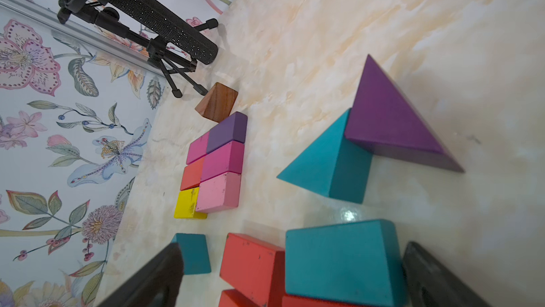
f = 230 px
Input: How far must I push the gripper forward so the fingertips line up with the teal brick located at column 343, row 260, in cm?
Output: approx. 0.5 cm
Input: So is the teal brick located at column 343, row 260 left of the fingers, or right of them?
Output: right
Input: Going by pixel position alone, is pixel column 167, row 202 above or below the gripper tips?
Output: above
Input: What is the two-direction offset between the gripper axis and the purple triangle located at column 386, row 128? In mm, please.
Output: 38 mm to the right, then 47 mm up
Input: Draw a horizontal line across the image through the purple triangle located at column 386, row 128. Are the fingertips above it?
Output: no
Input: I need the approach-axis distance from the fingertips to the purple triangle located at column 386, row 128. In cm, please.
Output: approx. 2.1 cm
